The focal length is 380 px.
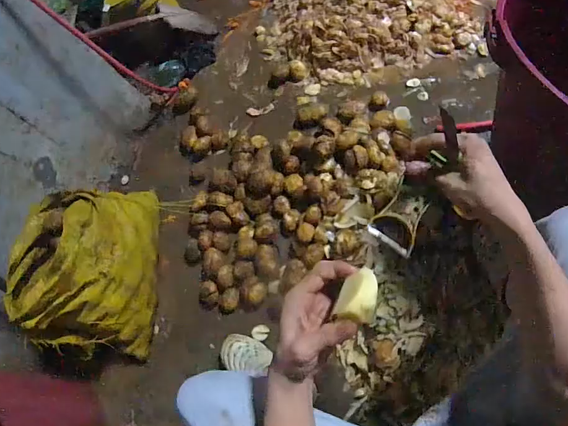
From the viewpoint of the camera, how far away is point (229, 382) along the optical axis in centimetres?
48.5

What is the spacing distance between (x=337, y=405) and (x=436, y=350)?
313 millimetres

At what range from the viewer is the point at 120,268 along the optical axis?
948 millimetres

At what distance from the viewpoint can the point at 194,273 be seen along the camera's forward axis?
3.740 ft

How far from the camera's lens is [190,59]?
1.490 metres

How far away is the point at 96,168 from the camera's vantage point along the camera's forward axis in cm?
134.4

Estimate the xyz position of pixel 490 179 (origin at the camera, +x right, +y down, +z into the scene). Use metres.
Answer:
(0.202, -0.037, 0.336)

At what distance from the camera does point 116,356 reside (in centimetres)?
103.4

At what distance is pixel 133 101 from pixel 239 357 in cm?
106.1

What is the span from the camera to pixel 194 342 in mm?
1072

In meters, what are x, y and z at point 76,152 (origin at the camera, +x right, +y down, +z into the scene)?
(-0.780, -0.237, 1.263)

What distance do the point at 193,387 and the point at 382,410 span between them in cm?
54.4

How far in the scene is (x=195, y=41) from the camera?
1.505 m

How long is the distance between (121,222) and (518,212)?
97.4 centimetres

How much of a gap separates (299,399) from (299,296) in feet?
0.380

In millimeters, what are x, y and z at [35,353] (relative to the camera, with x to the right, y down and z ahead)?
(-728, 374, 863)

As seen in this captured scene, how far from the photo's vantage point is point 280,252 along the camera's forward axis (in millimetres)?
1070
